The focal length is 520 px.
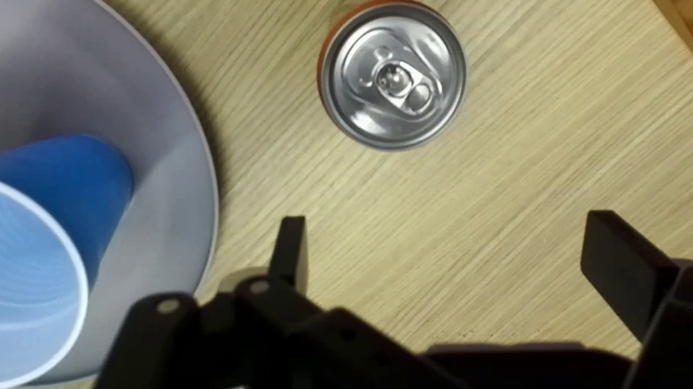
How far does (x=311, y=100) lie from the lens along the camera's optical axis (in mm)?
295

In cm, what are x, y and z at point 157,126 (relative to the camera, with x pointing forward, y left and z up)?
(29.5, 10.8, 3.9)

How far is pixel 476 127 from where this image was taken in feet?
0.993

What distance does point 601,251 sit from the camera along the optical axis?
15.0cm

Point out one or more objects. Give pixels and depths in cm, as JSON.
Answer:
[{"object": "grey round plate", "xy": [167, 209], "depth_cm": 31.3}]

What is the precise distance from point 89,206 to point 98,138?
0.262ft

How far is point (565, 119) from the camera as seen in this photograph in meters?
0.301

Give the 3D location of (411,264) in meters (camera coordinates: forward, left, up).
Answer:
(0.337, -0.042, -0.045)

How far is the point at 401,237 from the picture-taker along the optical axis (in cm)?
32.9

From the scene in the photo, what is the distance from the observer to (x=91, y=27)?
27.4 cm

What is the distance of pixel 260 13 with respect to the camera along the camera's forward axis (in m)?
0.276

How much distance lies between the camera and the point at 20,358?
0.206 m

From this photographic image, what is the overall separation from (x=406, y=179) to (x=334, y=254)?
0.068 meters

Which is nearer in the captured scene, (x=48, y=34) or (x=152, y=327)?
(x=152, y=327)

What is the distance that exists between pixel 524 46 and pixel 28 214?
28.9 centimetres

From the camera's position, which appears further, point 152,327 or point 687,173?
point 687,173

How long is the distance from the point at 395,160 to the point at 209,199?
0.374 ft

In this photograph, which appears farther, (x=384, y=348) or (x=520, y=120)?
(x=520, y=120)
